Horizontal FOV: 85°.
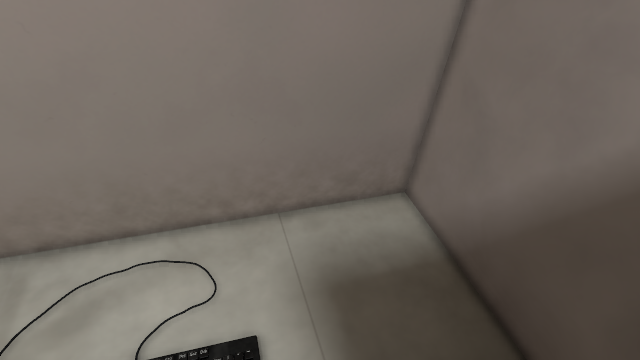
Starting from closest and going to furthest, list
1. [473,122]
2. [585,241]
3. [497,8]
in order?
1. [585,241]
2. [497,8]
3. [473,122]

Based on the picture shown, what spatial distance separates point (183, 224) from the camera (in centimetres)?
89.5

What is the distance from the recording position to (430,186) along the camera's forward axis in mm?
954

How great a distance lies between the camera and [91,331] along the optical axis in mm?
685

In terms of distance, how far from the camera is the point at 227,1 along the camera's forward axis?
60.3cm

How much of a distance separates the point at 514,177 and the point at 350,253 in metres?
0.412

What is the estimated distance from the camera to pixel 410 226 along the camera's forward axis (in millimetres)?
977

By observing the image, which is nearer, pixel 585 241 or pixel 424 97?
pixel 585 241

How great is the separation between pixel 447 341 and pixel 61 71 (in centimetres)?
88.8

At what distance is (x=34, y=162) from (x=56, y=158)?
38 mm

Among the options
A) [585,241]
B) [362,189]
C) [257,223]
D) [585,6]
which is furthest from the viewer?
[362,189]

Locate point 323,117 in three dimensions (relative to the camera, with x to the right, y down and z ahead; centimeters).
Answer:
(0.8, -14.6, 81.8)

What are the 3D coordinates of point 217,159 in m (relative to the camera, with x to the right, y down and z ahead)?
(-0.235, -0.047, 0.802)

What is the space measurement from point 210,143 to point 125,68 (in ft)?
0.710

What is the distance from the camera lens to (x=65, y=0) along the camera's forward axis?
53.5 centimetres

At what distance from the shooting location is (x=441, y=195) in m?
0.912

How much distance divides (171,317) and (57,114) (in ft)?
1.455

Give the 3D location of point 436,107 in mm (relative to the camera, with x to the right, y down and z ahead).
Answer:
(294, -183, 883)

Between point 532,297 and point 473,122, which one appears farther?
point 473,122

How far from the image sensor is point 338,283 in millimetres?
816

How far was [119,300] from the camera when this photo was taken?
29.07 inches

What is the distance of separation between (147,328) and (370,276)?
0.490 m
